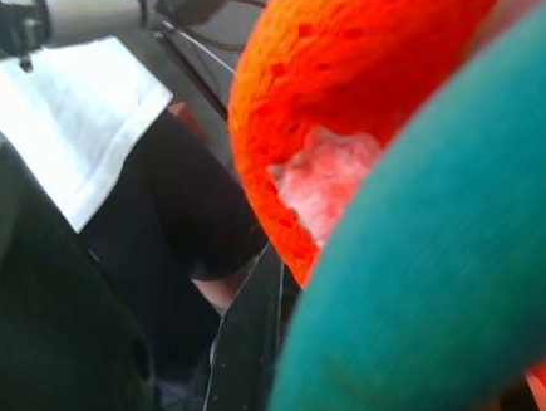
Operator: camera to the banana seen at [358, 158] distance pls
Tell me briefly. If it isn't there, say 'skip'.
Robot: skip
